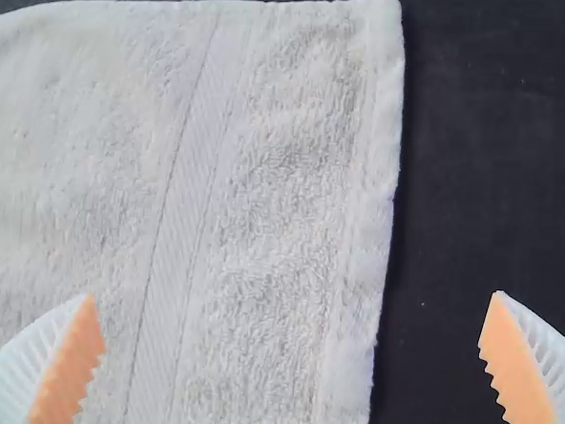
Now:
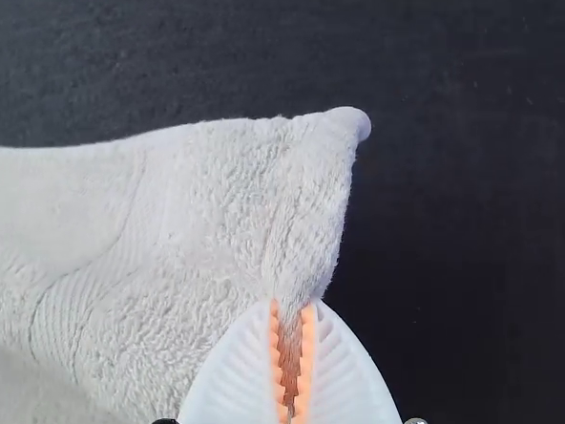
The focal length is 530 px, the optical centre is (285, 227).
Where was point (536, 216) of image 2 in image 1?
[540, 199]
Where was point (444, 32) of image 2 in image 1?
[435, 20]
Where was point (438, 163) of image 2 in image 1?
[437, 148]
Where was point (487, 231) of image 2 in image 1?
[492, 216]
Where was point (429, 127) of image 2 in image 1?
[426, 112]
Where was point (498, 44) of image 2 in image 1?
[490, 31]
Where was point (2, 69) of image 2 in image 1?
out of view
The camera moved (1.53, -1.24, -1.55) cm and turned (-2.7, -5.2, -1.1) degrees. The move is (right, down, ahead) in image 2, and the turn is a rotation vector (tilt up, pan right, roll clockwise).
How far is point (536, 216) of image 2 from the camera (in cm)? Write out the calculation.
Match in image 1: (540, 199)
Lens distortion: too large to triangulate
Estimated depth ≈ 18.3 cm
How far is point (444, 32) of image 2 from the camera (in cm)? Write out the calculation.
Match in image 1: (435, 20)
Lens distortion: too large to triangulate
Estimated depth ≈ 21.0 cm
